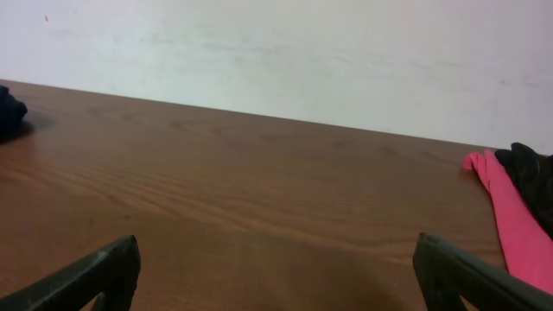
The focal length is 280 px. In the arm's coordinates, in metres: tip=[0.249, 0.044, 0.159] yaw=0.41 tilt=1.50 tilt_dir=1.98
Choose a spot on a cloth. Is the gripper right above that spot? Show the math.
Cloth: at (527, 244)
Where the gripper would land: below the picture
Gap right in the picture ≈ 0.299 m
Gap up in the picture ≈ 0.170 m
Picture right, in the arm's axes = (cos(yaw), sin(yaw)) = (cos(0.41), sin(0.41)) = (0.917, 0.399)
Picture up, in the arm's axes = (-sin(yaw), cos(yaw)) = (-0.399, 0.917)
Move = gap right * picture right + gap up * picture up = 0.299 * (0.917, 0.399) + 0.170 * (-0.399, 0.917) = (0.206, 0.275) m
Target = tip + move = (0.249, 0.044) + (0.206, 0.275) = (0.455, 0.319) m
Distance to move = sqrt(0.206^2 + 0.275^2) = 0.344 m
Lined up (within 0.02 m)? 0.344 >= 0.02, so no
